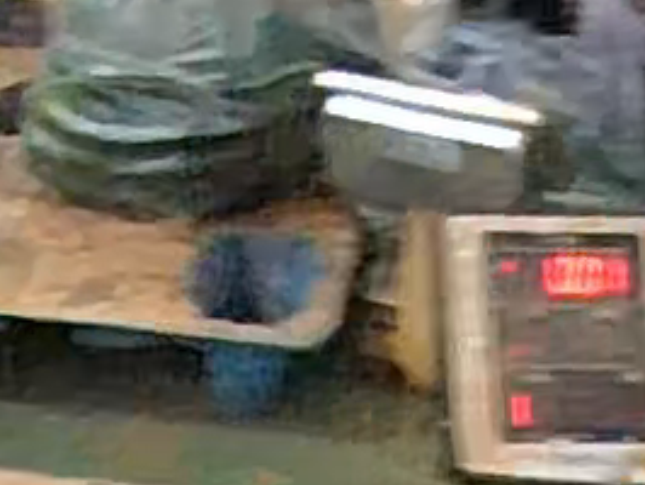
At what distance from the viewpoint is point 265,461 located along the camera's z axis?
1.689 m

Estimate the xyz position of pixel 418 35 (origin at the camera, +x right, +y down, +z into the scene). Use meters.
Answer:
(0.116, -0.252, 1.889)

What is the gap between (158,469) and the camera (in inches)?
67.24

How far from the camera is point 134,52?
182.9cm

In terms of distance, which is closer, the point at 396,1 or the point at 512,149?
the point at 512,149

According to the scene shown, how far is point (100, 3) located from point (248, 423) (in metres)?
0.529

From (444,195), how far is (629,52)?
1.064ft

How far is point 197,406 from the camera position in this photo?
1705 millimetres

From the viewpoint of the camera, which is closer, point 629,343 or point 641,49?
point 629,343

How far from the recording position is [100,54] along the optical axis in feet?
6.007

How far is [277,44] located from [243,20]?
0.064m

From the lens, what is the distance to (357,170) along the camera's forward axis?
1579 millimetres

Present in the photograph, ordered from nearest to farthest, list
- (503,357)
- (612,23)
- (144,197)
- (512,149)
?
(503,357) < (512,149) < (612,23) < (144,197)

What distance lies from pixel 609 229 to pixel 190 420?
904mm

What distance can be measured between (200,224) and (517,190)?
507 millimetres

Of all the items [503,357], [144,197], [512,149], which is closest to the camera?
[503,357]

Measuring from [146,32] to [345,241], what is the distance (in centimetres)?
34.3

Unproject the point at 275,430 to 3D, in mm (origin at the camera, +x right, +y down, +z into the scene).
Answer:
(-52, 204, 1683)

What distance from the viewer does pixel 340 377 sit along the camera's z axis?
166.4cm

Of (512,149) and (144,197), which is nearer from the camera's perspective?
(512,149)

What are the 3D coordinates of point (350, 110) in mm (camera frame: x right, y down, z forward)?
(28, -133, 1561)

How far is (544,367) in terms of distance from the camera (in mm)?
853

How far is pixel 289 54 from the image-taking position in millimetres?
1872
